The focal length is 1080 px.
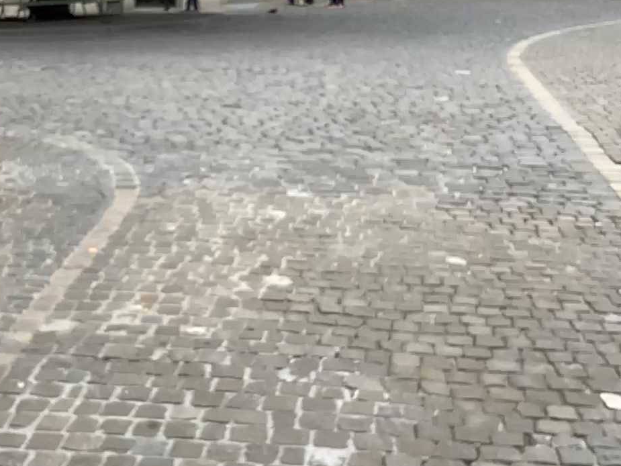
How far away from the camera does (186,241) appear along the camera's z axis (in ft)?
16.1

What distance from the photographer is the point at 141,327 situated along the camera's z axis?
3.93 meters

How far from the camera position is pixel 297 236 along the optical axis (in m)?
5.00

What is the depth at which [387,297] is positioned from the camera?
4294 millimetres

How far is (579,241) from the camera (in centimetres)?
494

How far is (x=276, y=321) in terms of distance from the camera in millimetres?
4016

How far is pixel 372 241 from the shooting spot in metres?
4.94

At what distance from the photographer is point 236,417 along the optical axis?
10.7ft
